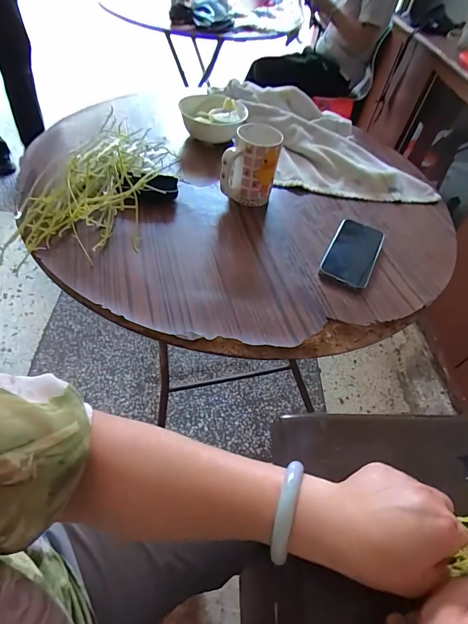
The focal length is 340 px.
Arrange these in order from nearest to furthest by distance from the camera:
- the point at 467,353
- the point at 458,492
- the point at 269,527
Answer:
the point at 269,527 < the point at 458,492 < the point at 467,353

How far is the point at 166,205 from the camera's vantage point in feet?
2.022

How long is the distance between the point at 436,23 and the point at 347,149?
1.614m

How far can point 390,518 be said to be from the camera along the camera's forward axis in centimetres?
24.8

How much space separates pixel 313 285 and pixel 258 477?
1.114 feet

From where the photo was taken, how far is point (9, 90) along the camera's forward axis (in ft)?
5.270

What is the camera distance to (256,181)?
0.619 m

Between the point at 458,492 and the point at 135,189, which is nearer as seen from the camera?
the point at 458,492

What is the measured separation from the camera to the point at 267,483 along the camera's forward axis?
0.268 meters

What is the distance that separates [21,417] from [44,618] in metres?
0.163

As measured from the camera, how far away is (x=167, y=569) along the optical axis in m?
0.436

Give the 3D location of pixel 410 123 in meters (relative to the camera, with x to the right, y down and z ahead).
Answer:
(0.878, -0.939, 1.719)

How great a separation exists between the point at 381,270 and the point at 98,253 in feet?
1.564

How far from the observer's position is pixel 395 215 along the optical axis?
28.00 inches

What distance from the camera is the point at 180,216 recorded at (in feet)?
2.001

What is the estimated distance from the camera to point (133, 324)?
466 mm

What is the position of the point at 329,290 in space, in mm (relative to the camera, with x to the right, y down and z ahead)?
(150, -34, 546)

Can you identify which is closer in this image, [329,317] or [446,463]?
[446,463]

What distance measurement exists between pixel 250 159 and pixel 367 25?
1559 millimetres

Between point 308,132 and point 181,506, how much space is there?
84.5 centimetres

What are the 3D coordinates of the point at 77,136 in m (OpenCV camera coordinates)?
(-0.339, -0.381, 0.750)

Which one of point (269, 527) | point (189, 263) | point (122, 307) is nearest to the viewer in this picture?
point (269, 527)
